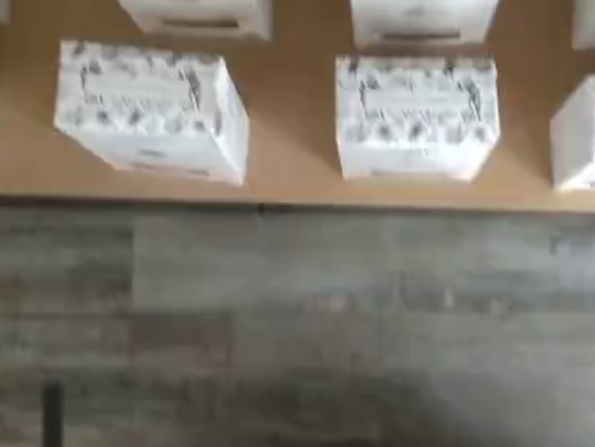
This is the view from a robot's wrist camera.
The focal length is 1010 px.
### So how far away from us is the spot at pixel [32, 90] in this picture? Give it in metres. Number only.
0.977

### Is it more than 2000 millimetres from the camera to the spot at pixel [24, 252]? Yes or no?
No.

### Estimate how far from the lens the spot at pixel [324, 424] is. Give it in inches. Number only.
38.8

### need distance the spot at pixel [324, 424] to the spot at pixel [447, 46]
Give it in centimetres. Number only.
38.0

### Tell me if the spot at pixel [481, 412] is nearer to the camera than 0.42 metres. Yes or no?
No.

